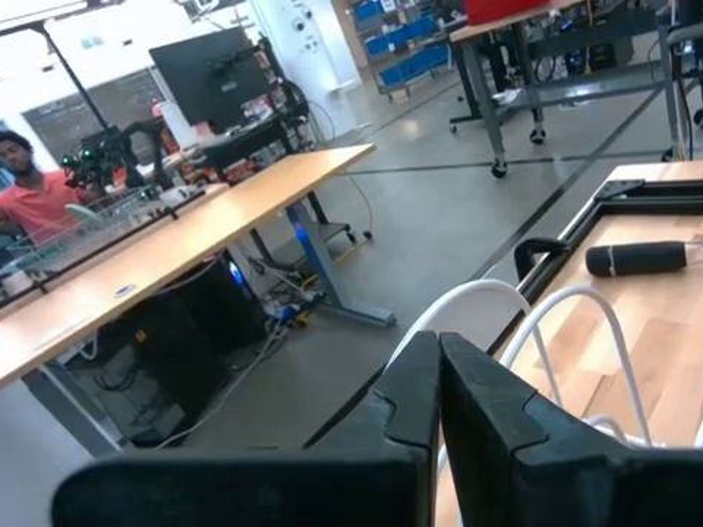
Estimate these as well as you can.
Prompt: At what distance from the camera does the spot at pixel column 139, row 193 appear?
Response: That's 8.1 ft.

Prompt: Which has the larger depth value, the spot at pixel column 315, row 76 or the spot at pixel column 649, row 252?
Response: The spot at pixel column 315, row 76 is further.

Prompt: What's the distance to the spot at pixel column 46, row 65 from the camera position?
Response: About 9.4 ft.

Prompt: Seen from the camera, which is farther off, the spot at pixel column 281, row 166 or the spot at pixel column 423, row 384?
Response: I'd go with the spot at pixel column 281, row 166.

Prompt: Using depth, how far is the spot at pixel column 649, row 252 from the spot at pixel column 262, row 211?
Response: About 4.9 ft.

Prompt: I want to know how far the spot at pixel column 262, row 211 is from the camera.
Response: Maybe 6.0 ft.

